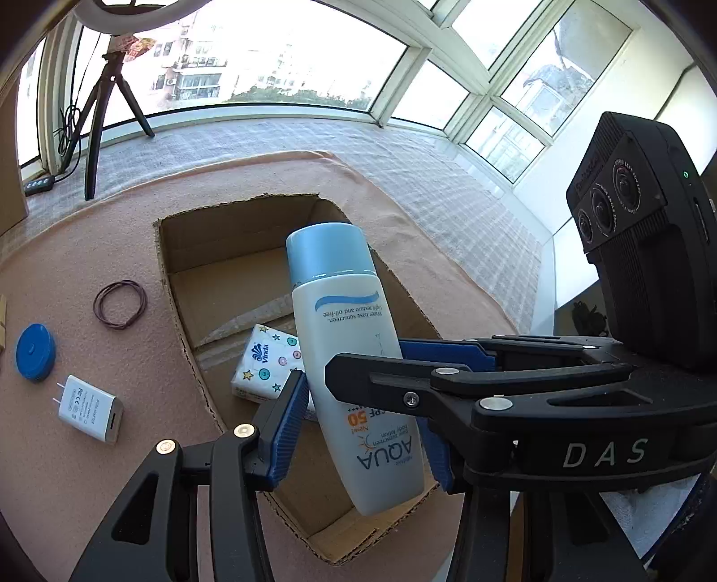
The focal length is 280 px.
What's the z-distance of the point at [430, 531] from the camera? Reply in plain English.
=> The camera is 0.178 metres from the point at [430, 531].
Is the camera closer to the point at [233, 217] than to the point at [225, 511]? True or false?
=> False.
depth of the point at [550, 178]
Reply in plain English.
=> Roughly 1.138 metres.
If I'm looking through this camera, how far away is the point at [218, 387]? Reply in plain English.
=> Close to 0.179 metres.
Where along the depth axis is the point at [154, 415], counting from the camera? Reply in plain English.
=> The depth is 0.147 metres.
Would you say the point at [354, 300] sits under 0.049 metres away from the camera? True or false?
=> False.
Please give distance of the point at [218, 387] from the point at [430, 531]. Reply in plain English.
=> Approximately 0.215 metres.
